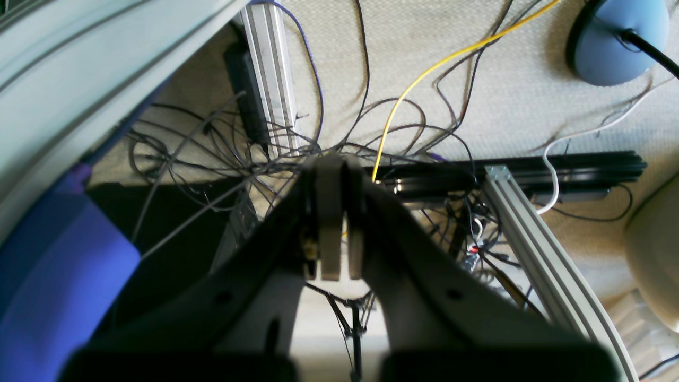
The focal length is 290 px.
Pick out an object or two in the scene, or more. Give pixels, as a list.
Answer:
- yellow cable (425, 74)

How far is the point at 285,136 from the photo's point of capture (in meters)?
0.628

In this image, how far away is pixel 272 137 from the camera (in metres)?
0.631
